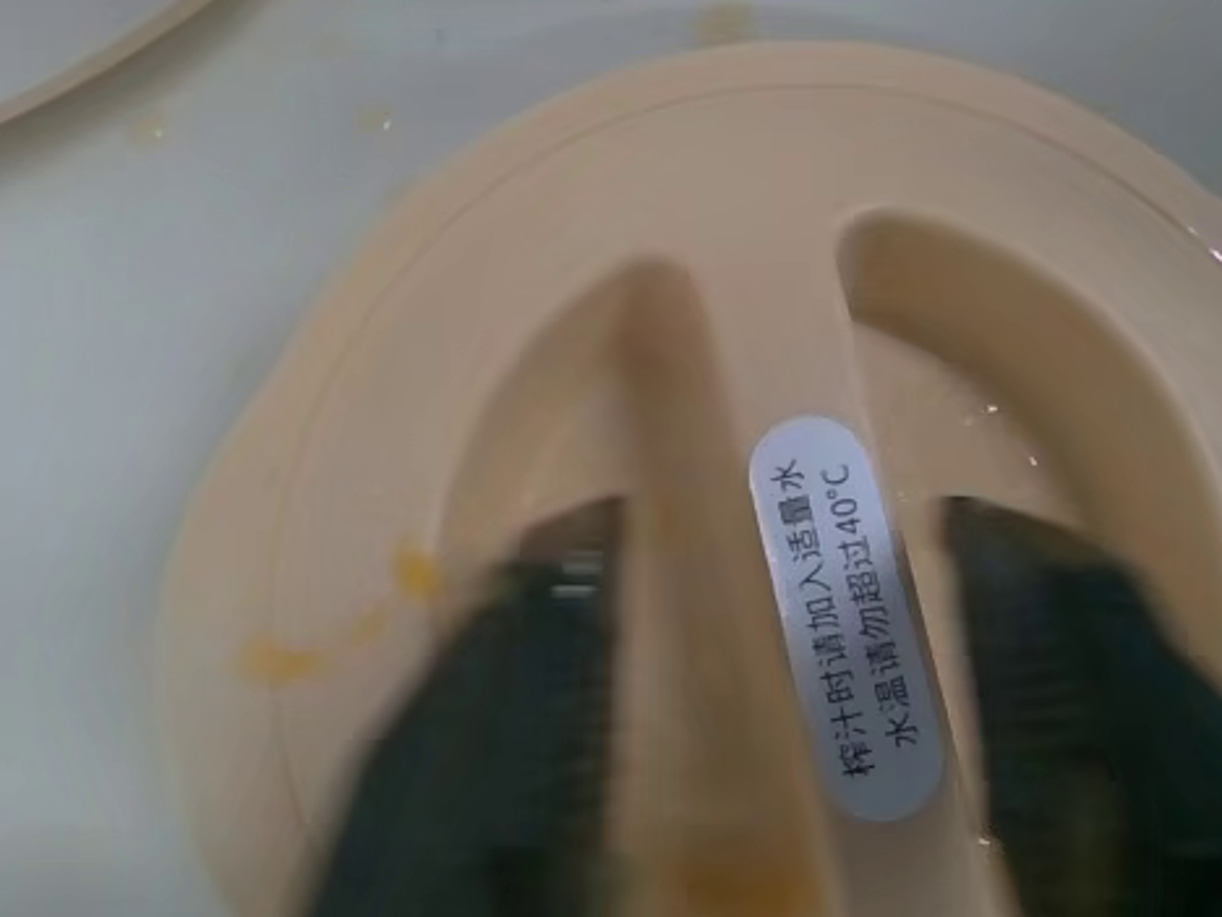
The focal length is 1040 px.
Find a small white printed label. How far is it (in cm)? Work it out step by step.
Location: (847, 617)
Edge pixels: (798, 419), (900, 819)
Size in the image = √((900 − 798)² + (819 − 419)²) = 413 px
Real size ≈ 3.9 cm
Distance from the camera = focal length × real size / size in the image = 1040 × 3.9 / 413 = 9.8 cm
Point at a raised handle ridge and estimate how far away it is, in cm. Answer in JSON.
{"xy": [750, 346], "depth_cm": 10.7}
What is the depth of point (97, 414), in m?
0.133
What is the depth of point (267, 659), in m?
0.100
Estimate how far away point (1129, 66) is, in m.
0.146
